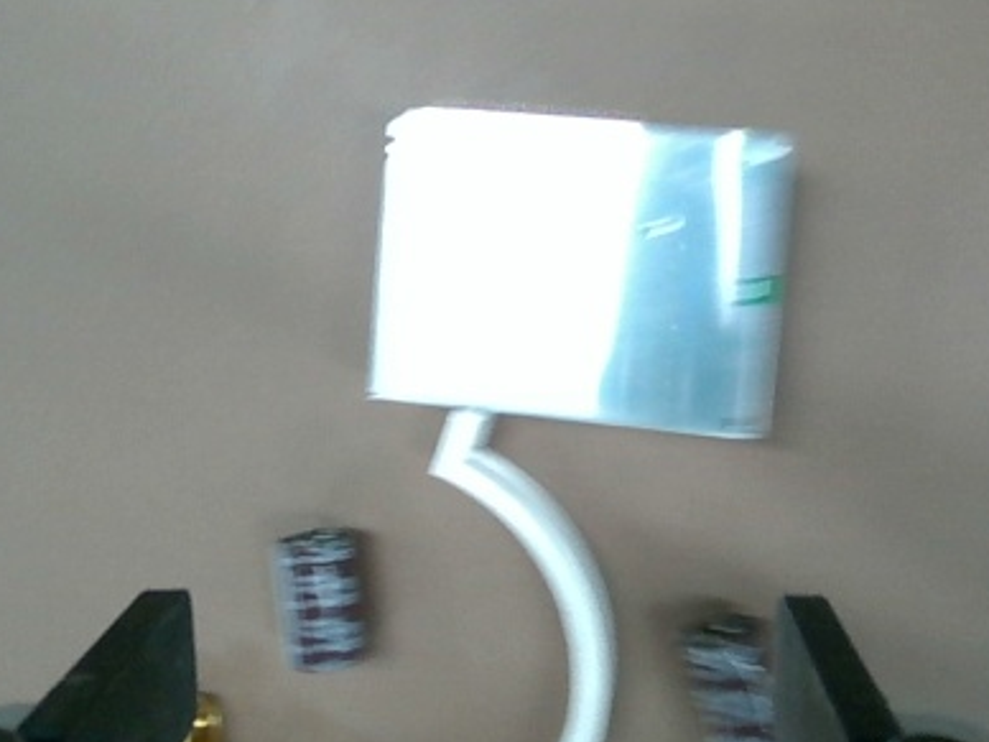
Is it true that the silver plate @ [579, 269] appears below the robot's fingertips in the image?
No.
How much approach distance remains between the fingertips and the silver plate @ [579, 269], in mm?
173 mm ahead.
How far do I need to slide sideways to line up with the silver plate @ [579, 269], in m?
Something like 0.021 m to the right.
